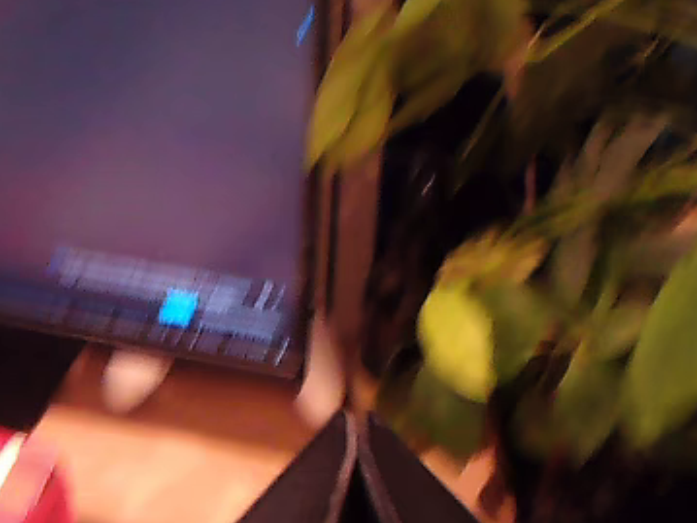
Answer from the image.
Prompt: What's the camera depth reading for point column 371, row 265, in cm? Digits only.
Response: 55.2

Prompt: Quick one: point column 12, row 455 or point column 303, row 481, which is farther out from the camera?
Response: point column 12, row 455

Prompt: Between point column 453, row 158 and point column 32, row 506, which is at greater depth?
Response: point column 453, row 158

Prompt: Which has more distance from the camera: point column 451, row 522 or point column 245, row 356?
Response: point column 245, row 356

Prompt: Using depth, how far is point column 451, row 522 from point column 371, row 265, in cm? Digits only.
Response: 45.6

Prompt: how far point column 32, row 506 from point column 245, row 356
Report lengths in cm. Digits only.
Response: 12.3

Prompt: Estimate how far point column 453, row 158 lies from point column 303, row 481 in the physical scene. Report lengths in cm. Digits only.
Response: 41.2

